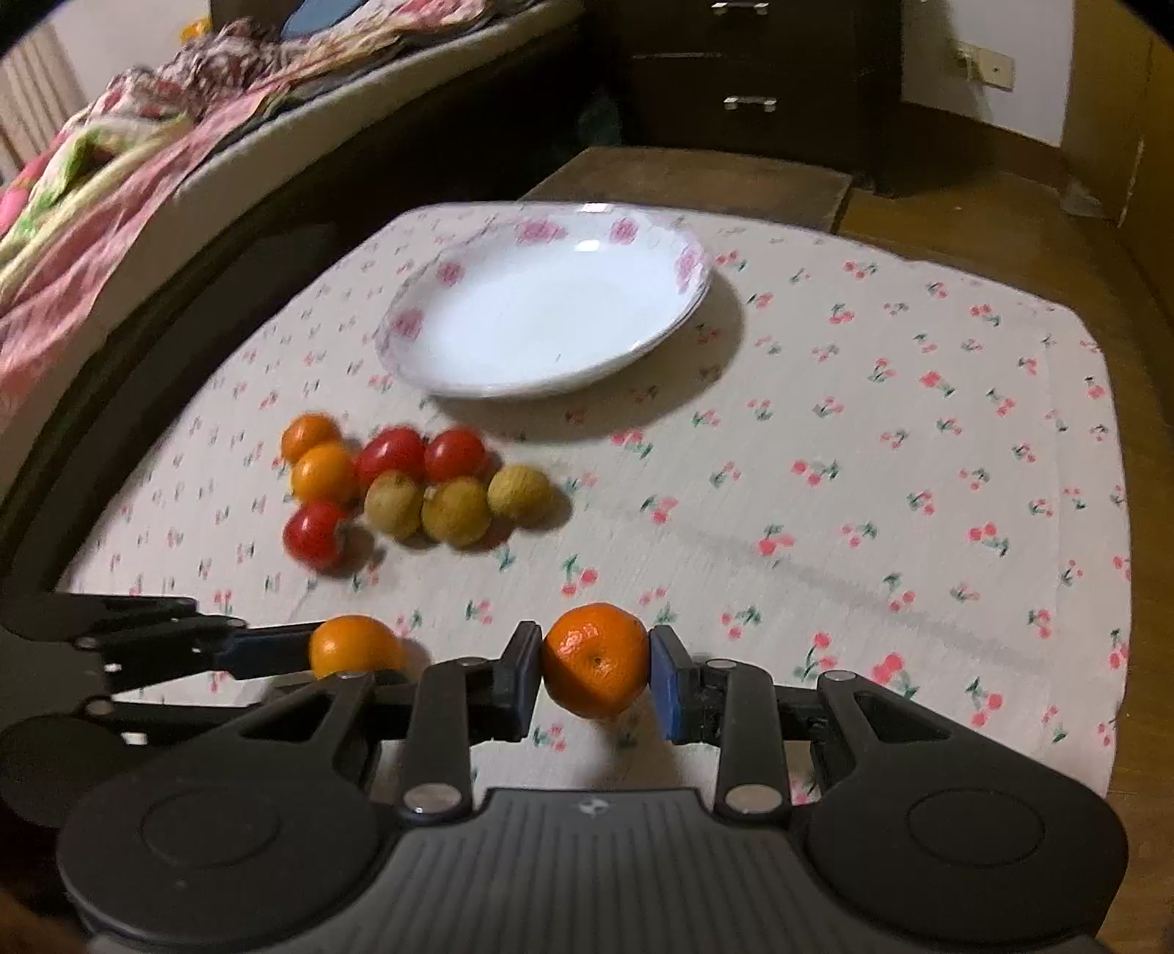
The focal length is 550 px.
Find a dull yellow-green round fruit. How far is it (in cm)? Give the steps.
Position in the image: (454, 514)
Opposite edges: (422, 521), (488, 506)
Apparent size = √((488 - 422)² + (521 - 506)²) = 68 px
Actual size ≈ 2.8 cm
Distance = focal length × actual size / apparent size = 550 × 2.8 / 68 = 22.6 cm
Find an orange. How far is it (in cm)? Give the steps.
Position in the image: (596, 647)
Opposite edges: (595, 603), (595, 718)
Apparent size = 718 - 603 = 115 px
Actual size ≈ 3.1 cm
Distance = focal length × actual size / apparent size = 550 × 3.1 / 115 = 14.8 cm
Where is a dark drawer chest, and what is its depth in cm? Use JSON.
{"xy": [800, 81], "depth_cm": 69.2}
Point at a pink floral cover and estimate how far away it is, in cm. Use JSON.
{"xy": [866, 465], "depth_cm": 21.4}
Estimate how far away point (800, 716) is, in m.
0.087
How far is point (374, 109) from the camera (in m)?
0.445
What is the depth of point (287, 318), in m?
0.383
